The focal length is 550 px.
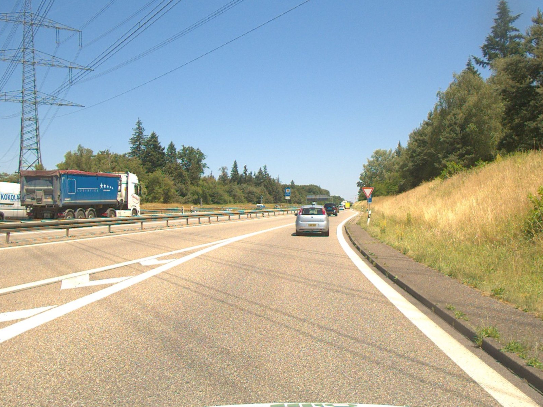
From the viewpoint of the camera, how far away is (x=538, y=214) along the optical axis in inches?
512

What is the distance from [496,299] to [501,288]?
0.44 m

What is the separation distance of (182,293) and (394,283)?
4307 millimetres

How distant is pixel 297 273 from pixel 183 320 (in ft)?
18.2

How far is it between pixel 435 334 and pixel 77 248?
46.2ft

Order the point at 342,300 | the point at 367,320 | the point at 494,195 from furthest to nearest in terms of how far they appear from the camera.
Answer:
the point at 494,195 > the point at 342,300 > the point at 367,320

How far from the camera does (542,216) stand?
13.1 meters

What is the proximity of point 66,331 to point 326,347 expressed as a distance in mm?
2952

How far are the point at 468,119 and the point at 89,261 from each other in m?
58.5

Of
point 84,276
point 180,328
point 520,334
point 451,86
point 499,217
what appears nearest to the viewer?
point 520,334

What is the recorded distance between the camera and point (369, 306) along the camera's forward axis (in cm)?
840

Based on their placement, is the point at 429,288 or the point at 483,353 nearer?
the point at 483,353

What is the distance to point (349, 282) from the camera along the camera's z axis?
1109 centimetres

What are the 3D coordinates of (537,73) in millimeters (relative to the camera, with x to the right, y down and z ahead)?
(18272, -8529, 37209)

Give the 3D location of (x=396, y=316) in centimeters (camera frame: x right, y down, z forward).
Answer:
(177, 153, 773)

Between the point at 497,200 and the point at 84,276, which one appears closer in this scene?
the point at 84,276

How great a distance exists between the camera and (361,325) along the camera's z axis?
7011mm

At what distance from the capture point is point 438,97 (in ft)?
258

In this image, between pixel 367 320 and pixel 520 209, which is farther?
pixel 520 209

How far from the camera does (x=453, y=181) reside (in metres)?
37.3

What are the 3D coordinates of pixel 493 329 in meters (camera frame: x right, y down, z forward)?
(2.52, 1.37, 6.17)

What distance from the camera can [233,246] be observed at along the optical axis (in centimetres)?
1995

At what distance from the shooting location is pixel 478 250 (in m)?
14.0
